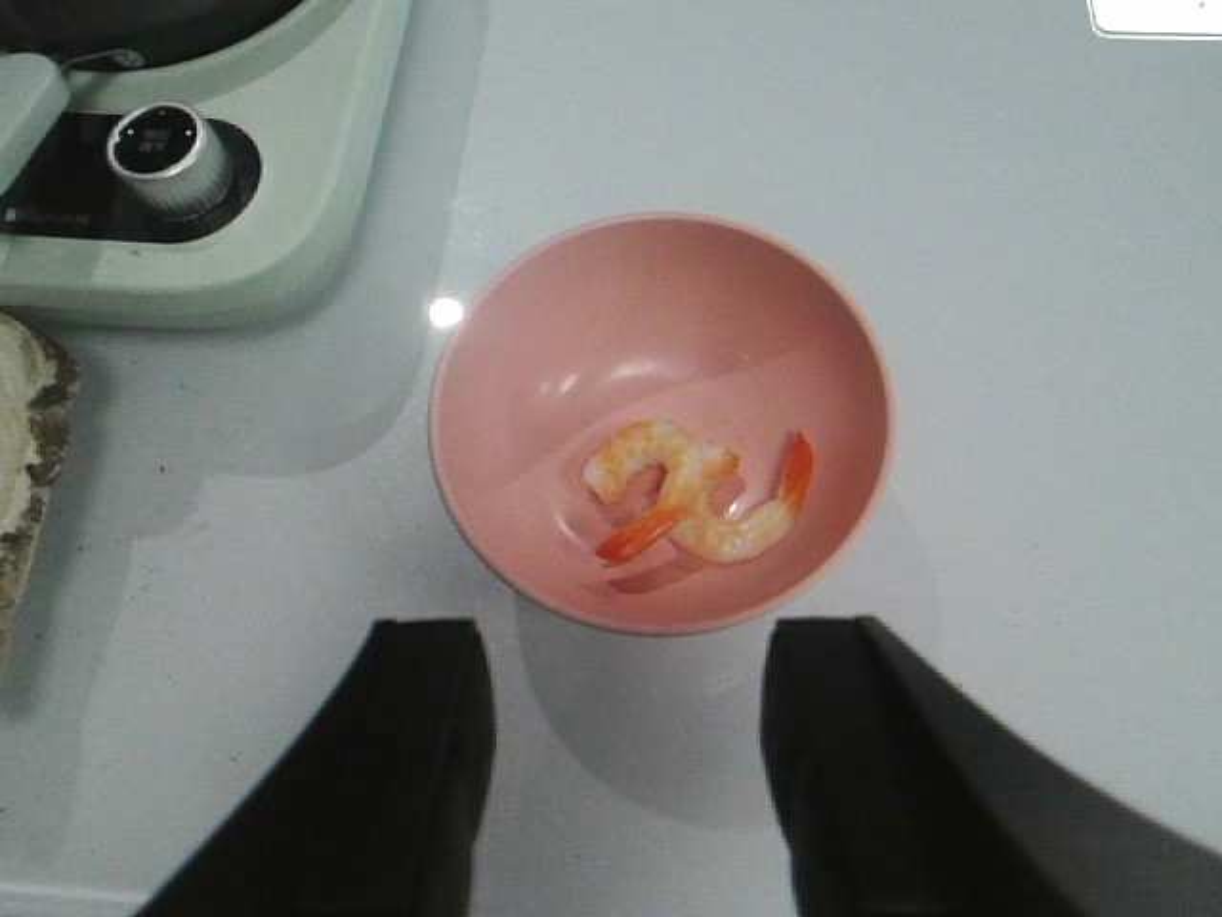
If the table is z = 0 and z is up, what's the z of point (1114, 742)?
Roughly 0.0 cm.
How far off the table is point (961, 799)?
Roughly 21.7 cm.
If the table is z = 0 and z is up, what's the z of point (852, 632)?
Roughly 19.4 cm.
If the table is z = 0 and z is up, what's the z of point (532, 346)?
Roughly 3.7 cm.
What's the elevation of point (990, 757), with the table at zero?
Roughly 21.5 cm.
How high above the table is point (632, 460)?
Roughly 1.7 cm.
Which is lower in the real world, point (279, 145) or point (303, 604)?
Point (303, 604).
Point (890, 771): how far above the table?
Roughly 21.0 cm.
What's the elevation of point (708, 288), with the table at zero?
Roughly 3.9 cm.
